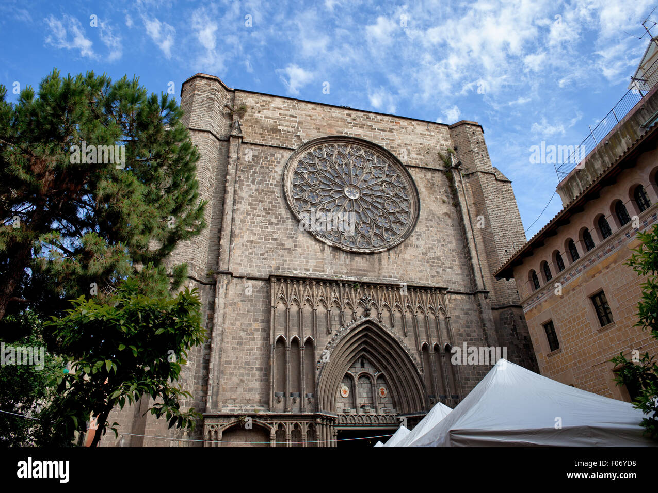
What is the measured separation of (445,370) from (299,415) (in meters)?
4.63

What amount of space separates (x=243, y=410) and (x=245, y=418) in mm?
351

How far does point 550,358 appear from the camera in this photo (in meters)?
12.6

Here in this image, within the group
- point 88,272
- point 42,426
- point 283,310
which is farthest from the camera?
point 283,310

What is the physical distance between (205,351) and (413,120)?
12839 mm

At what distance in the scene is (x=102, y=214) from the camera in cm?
869

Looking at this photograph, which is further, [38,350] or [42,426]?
[38,350]

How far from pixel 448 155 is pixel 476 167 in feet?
4.02

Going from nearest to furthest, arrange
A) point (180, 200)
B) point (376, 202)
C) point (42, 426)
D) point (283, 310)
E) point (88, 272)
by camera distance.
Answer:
point (42, 426) → point (88, 272) → point (180, 200) → point (283, 310) → point (376, 202)

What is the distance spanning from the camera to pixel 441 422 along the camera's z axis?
5.65 meters

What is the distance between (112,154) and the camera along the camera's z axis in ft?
28.9

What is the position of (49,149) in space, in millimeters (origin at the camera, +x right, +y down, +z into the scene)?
(-5040, -1744, 8122)

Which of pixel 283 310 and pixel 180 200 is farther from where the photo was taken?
pixel 283 310

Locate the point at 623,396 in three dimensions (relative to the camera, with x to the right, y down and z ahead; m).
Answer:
(6.56, 3.35, 10.13)

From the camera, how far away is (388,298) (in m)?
14.2

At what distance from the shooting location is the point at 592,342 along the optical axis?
11.0 metres

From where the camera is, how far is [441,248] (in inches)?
638

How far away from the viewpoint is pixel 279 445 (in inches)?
436

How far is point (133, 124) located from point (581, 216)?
11.3 meters

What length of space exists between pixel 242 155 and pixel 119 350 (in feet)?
34.7

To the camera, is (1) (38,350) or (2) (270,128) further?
(2) (270,128)

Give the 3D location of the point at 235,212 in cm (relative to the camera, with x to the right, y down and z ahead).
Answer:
(-303, -111, 1463)

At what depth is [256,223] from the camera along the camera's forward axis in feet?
48.0
